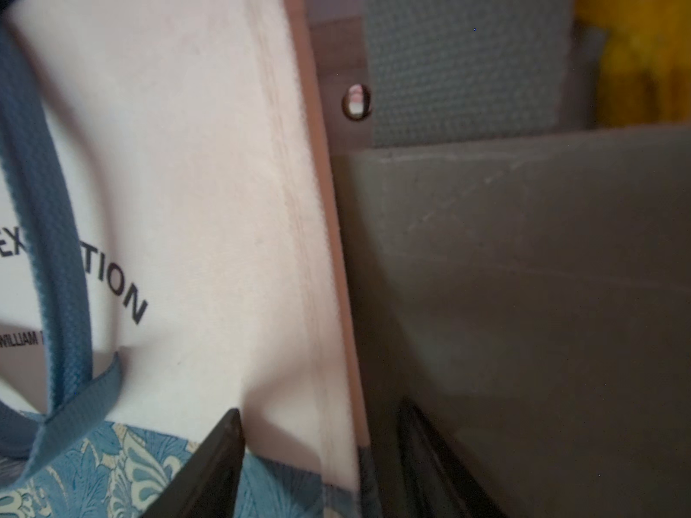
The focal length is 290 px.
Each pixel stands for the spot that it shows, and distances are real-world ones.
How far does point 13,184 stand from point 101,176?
0.020m

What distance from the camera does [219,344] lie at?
3.44 inches

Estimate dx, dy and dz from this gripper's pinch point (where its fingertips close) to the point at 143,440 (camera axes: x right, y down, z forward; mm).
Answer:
(-76, 18, 16)

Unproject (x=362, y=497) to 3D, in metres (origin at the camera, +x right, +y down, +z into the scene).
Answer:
(0.004, 0.059, 0.077)

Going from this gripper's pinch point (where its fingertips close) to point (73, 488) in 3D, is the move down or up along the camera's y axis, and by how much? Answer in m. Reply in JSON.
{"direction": "down", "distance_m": 0.061}

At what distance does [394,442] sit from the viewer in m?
0.078

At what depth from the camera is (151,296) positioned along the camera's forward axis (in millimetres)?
92

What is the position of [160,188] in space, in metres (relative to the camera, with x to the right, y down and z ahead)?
(-0.054, -0.019, 0.081)

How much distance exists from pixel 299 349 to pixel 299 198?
3.8 cm

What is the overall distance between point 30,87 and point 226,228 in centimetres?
6.8

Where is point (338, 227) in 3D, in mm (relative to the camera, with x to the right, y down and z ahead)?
(-2, -7, 69)

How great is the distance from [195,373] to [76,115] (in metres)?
0.083

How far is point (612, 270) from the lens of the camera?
0.061 metres

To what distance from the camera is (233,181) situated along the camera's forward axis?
0.075 meters

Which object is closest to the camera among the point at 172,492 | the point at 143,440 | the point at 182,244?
the point at 172,492

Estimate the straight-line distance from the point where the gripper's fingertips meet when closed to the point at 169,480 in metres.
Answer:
0.073

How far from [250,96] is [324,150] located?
0.072 ft

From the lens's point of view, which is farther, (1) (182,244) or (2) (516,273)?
(1) (182,244)

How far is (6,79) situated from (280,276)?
0.090 metres

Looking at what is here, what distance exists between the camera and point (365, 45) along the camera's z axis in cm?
6.4

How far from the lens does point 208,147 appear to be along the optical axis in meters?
0.074

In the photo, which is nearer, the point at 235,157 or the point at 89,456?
the point at 235,157

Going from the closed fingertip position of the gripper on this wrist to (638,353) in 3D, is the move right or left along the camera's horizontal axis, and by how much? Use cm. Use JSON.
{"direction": "right", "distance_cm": 6.2}

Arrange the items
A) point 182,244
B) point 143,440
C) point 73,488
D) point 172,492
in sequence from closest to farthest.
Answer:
point 172,492
point 182,244
point 143,440
point 73,488

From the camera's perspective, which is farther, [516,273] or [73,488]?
[73,488]

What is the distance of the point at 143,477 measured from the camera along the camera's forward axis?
0.387ft

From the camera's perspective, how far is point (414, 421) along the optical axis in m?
0.074
